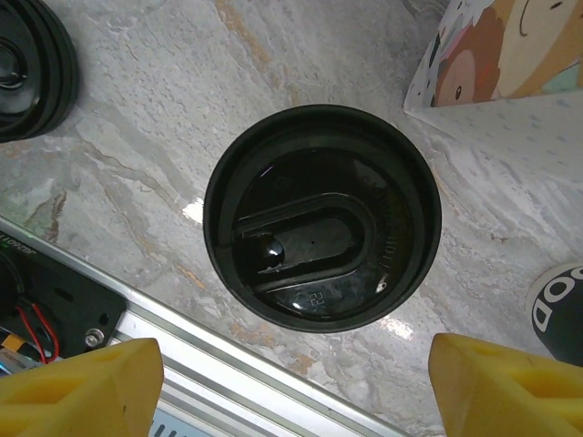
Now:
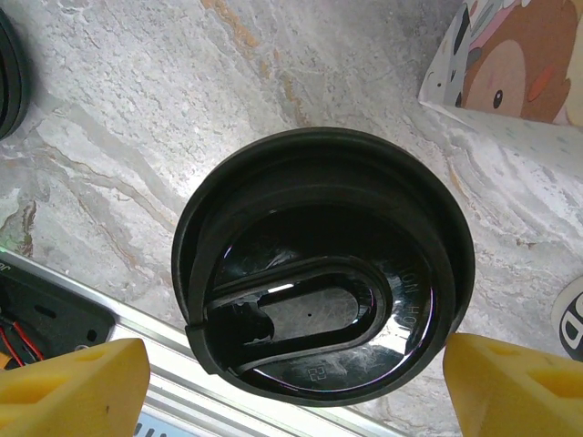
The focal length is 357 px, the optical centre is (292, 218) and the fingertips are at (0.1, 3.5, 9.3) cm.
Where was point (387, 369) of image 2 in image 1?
[372, 294]
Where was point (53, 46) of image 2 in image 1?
[99, 57]
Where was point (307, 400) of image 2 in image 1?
[309, 322]
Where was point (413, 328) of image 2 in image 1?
[392, 258]
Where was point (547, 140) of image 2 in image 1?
[494, 120]
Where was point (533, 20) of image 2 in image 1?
[479, 33]
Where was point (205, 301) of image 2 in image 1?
[232, 227]
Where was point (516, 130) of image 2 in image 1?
[473, 117]
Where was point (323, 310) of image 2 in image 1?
[323, 239]
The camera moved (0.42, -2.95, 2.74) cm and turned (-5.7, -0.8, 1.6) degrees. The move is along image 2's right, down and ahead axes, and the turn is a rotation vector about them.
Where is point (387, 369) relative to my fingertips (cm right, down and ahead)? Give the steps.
In image 1: (372, 294)
Lens distortion: small
Corrected for the turn = (372, 294) rotated by (5.7, 0.8, -1.6) degrees = (378, 255)
Parallax in y = 255 - 369 = -114 px
Pixels from centre = 255 - 218 = 37 px
Depth = (focal length × move down - pixels from centre × move ahead) / parallax = (357 × (-2.95) - 37 × 2.74) / (-114) = (-1053.15 - 101.38) / (-114) = -1154.53 / (-114) = 10.1 cm
Right of the camera = (x - centre x) × depth / focal length = (387 - 292) × 10.1 / 357 = 2.7 cm
Down from the camera = (y - centre y) × depth / focal length = (369 - 218) × 10.1 / 357 = 4.3 cm
From the fingertips = (right, down, depth) - fingertips = (2.7, 4.3, 10.1) - (0.1, 3.5, 9.3) = (2.6, 0.8, 0.8) cm
Between the fingers? maybe
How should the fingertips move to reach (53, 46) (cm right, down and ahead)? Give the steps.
In image 1: (99, 57)
Lens distortion: small
Corrected for the turn = (99, 57) rotated by (5.7, 0.8, -1.6) degrees = (91, 19)
Parallax in x = 91 - 53 = 38 px
Pixels from centre = 91 - 292 = -201 px
Depth = (focal length × move right - pixels from centre × move ahead) / parallax = (357 × 0.42 - (-201) × 2.74) / 38 = (149.94 - (-550.74)) / 38 = 700.68 / 38 = 18.4 cm
Right of the camera ≈ -12.5 cm
Down from the camera ≈ -9.0 cm
From the fingertips = (right, down, depth) - fingertips = (-12.5, -9.0, 18.4) - (0.1, 3.5, 9.3) = (-12.6, -12.5, 9.1) cm
Between the fingers? no
